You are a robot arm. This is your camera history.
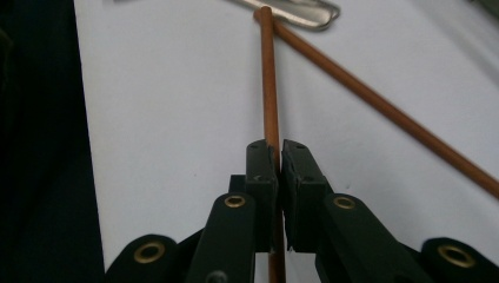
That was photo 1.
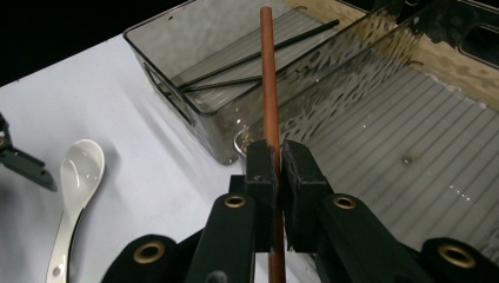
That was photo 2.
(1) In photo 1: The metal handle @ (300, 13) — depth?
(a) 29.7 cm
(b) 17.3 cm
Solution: b
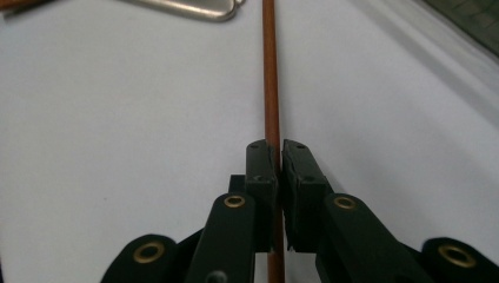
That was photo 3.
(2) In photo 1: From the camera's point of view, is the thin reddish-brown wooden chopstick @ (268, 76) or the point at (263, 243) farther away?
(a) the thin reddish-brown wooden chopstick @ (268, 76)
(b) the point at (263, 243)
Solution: a
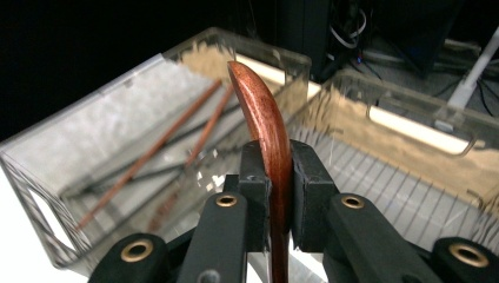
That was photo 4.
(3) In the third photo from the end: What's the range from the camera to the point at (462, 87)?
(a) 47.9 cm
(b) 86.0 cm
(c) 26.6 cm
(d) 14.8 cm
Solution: c
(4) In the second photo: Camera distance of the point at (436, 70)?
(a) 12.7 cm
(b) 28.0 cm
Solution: b
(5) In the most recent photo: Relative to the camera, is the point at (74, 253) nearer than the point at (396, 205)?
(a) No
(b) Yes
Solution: b
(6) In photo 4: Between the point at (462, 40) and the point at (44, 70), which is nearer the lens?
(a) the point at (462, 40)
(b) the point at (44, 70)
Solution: b
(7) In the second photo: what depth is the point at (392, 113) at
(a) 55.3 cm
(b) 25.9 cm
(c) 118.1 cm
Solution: b
